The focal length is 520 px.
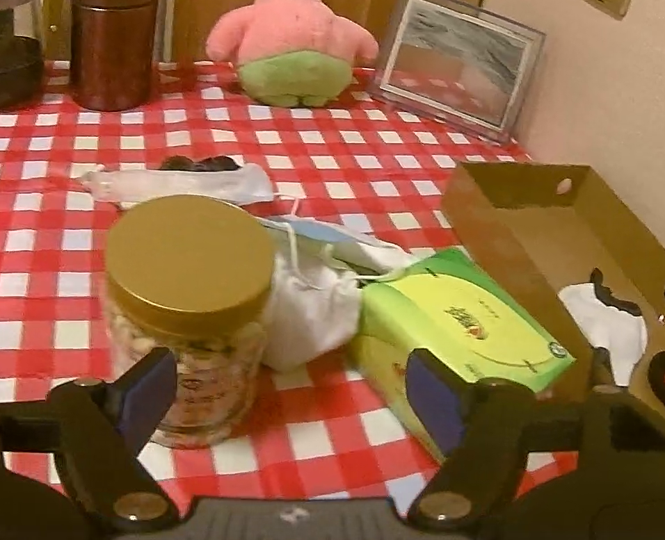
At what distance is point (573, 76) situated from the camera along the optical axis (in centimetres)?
61.1

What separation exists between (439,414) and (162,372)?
0.071m

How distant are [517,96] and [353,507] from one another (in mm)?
701

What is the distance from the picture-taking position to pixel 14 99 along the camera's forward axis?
53.2cm

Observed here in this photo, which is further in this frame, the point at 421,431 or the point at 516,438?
the point at 421,431

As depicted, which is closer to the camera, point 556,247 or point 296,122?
point 556,247

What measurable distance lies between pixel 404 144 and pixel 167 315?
1.584ft

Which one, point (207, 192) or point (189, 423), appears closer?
point (189, 423)

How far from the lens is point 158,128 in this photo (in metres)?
0.572

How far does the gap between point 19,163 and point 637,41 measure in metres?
0.721

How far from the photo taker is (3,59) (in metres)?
0.496

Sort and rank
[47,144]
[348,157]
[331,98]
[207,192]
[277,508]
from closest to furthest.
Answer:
[277,508] → [207,192] → [47,144] → [348,157] → [331,98]

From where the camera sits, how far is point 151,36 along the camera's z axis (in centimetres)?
56.5

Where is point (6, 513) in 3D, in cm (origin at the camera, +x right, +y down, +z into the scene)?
(-4.1, 3.3, 5.2)

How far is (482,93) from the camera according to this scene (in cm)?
67.4

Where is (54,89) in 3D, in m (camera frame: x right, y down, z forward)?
(-0.368, -0.238, 0.590)

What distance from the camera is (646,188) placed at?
521 mm

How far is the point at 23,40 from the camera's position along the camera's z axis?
504mm

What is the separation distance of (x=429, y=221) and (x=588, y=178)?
0.232m

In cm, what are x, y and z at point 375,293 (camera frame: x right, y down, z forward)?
(2.8, 1.6, 34.0)

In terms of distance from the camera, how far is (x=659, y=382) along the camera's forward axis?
1.370 feet

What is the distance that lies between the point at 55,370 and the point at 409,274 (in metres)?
0.259

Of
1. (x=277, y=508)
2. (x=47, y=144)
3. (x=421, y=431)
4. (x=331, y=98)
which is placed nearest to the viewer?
(x=277, y=508)
